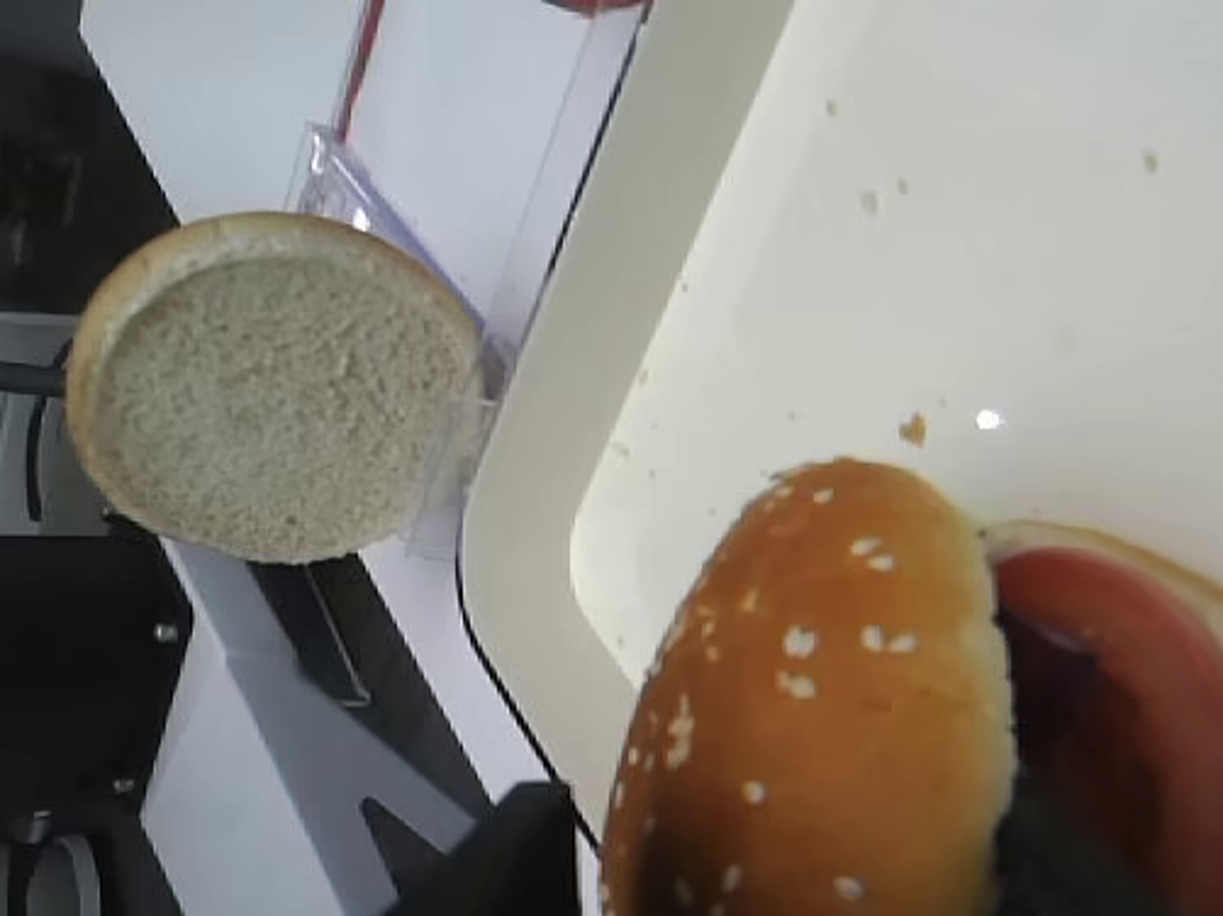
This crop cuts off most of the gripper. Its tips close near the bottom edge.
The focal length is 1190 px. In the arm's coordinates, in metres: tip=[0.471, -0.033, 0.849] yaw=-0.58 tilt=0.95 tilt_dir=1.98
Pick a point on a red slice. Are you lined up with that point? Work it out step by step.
Red slice: pixel (1143, 729)
Where the gripper would land, going straight down: (779, 877)
Error right in the image ≈ 0.011 m
Error up in the image ≈ 0.013 m
Image right, in the arm's axes = (cos(yaw), sin(yaw)) = (cos(-0.58), sin(-0.58)) = (0.836, -0.548)
Image up, in the arm's axes = (-sin(yaw), cos(yaw)) = (0.548, 0.836)
Move = error right * image right + error up * image up = 0.011 * (0.836, -0.548) + 0.013 * (0.548, 0.836) = (0.016, 0.005) m
New position = tip + move = (0.471, -0.033) + (0.016, 0.005) = (0.487, -0.028) m
Distance to move = sqrt(0.016^2 + 0.005^2) = 0.017 m
Lined up (within 0.02 m)? 0.017 < 0.02, so yes
